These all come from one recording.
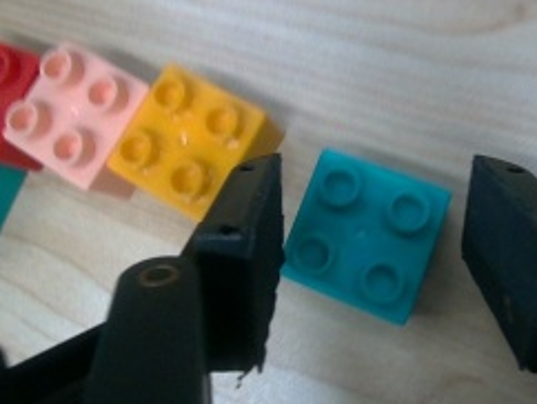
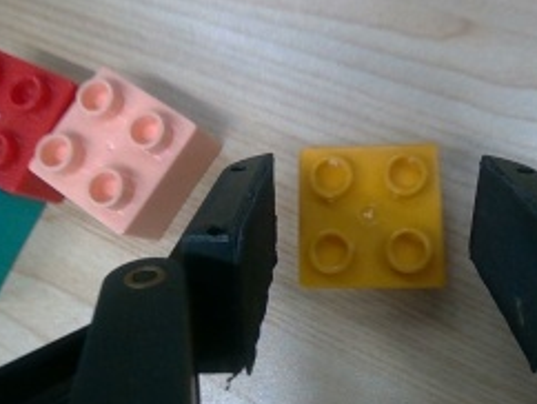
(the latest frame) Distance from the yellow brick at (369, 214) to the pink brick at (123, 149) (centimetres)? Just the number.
6.2
